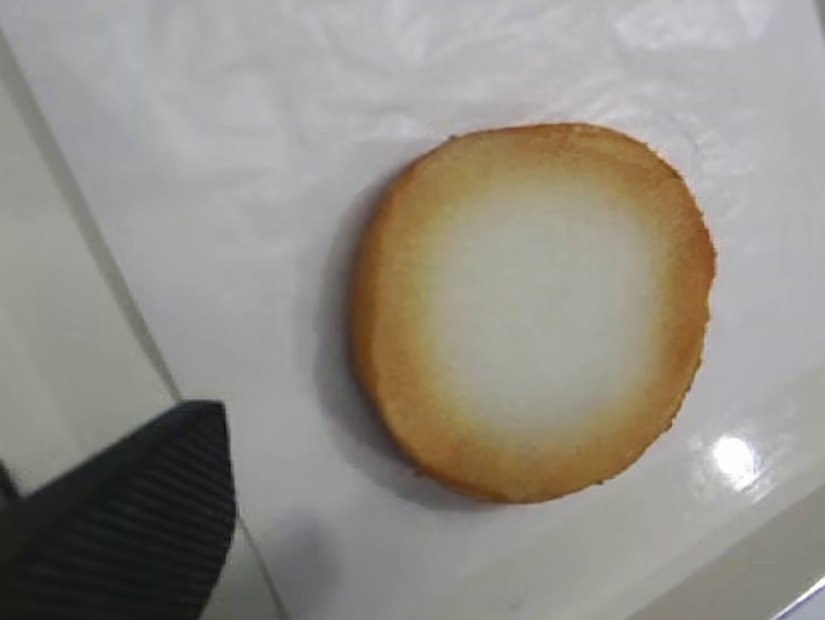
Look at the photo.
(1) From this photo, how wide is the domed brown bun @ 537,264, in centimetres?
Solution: 9.7 cm.
